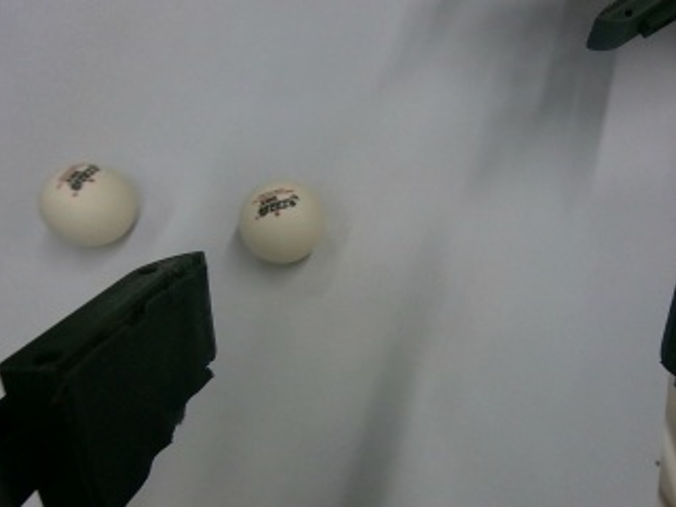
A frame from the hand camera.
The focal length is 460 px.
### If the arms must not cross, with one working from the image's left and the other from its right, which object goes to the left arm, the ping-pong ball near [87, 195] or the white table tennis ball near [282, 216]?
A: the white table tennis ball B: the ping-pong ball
B

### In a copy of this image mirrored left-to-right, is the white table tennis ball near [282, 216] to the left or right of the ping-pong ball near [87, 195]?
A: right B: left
B

